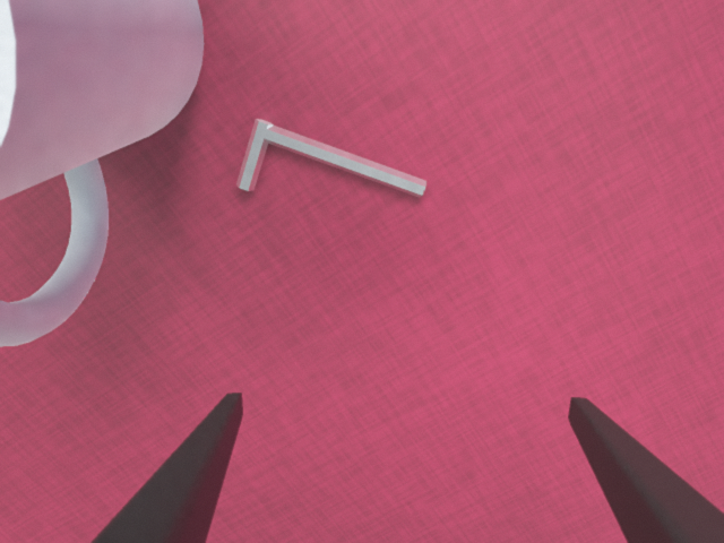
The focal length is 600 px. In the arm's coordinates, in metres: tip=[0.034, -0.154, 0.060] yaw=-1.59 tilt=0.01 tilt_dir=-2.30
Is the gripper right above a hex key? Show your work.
Hex key: pixel (319, 154)
Going straight down, the gripper lands at: (387, 263)
Offset right in the picture ≈ -0.024 m
Offset up in the picture ≈ 0.039 m
Picture right, in the arm's axes = (cos(yaw), sin(yaw)) = (cos(-1.59), sin(-1.59)) = (-0.019, -1.000)
Picture up, in the arm's axes = (-sin(yaw), cos(yaw)) = (1.000, -0.019)
Move = offset right * picture right + offset up * picture up = -0.024 * (-0.019, -1.000) + 0.039 * (1.000, -0.019) = (0.039, 0.023) m
Goal = tip + move = (0.034, -0.154) + (0.039, 0.023) = (0.073, -0.131) m
Length of the move = sqrt(0.039^2 + 0.023^2) = 0.045 m
Lined up (within 0.02 m)? 0.045 >= 0.02, so no
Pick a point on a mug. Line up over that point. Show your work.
Mug: pixel (82, 112)
Going straight down, the gripper lands at: (387, 263)
Offset right in the picture ≈ -0.063 m
Offset up in the picture ≈ 0.060 m
Picture right, in the arm's axes = (cos(yaw), sin(yaw)) = (cos(-1.59), sin(-1.59)) = (-0.019, -1.000)
Picture up, in the arm's axes = (-sin(yaw), cos(yaw)) = (1.000, -0.019)
Move = offset right * picture right + offset up * picture up = -0.063 * (-0.019, -1.000) + 0.060 * (1.000, -0.019) = (0.061, 0.062) m
Goal = tip + move = (0.034, -0.154) + (0.061, 0.062) = (0.095, -0.092) m
Length of the move = sqrt(0.061^2 + 0.062^2) = 0.087 m
Lined up already (within 0.02 m)? 0.087 >= 0.02, so no
